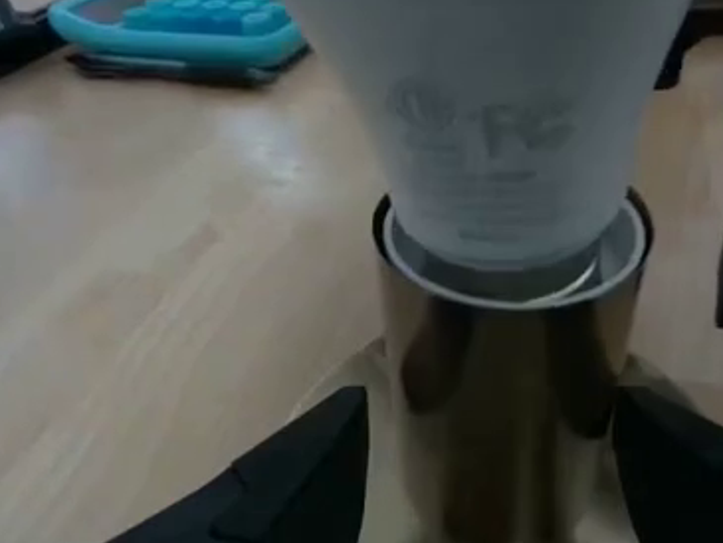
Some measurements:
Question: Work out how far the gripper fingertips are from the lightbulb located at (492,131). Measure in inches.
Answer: 2.3

